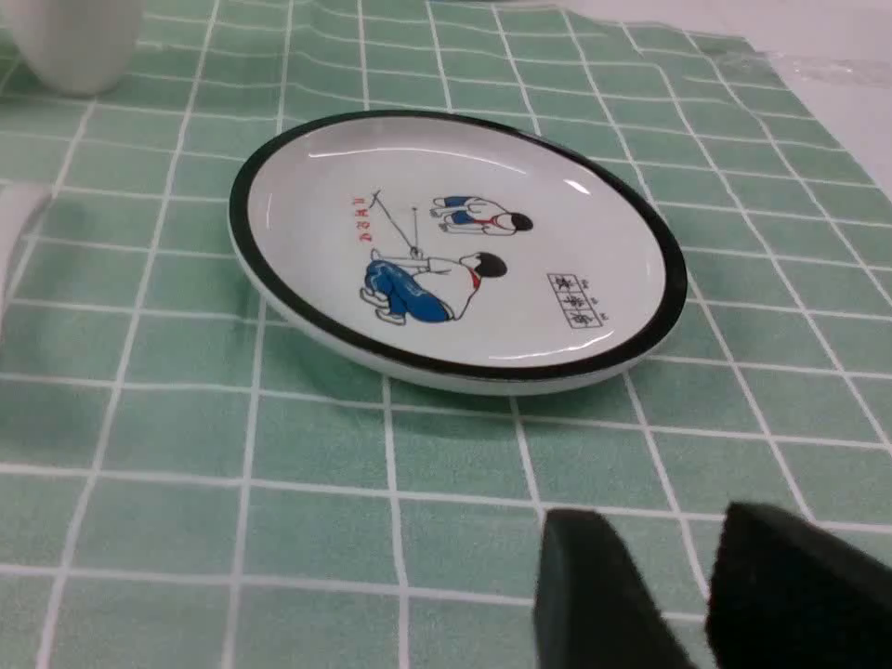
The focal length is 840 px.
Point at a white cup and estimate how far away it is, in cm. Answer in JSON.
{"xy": [73, 33], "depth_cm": 40.6}
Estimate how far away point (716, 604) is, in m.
0.104
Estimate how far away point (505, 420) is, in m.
0.311
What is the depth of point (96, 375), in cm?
30.0
